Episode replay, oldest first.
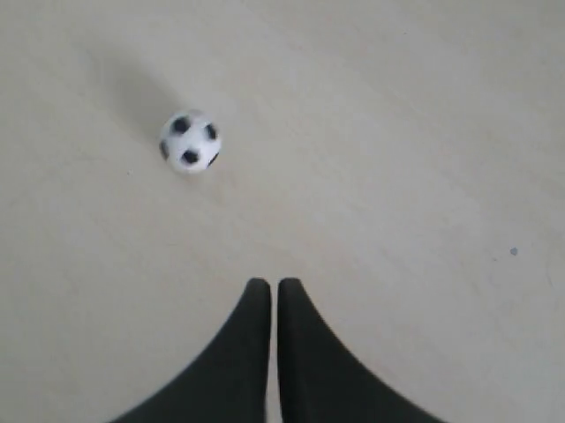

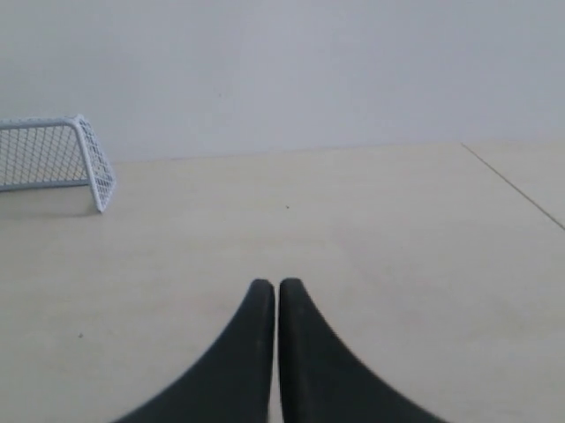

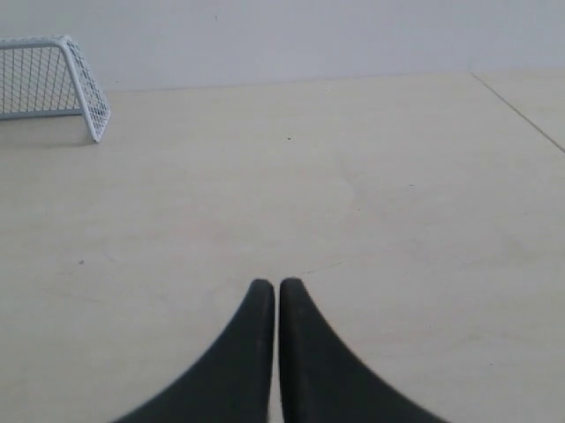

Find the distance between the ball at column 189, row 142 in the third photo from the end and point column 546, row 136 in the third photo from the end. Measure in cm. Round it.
23
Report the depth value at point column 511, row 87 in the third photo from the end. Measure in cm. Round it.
29
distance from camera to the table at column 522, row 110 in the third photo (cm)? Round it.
58
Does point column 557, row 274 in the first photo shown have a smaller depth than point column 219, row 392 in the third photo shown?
No.
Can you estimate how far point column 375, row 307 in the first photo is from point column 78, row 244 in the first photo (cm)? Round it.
17
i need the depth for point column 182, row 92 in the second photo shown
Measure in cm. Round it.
63
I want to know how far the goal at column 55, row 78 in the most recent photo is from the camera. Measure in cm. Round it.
59
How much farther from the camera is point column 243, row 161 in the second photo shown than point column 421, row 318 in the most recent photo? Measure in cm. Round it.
37
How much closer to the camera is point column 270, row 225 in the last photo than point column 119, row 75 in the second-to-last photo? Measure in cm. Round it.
21
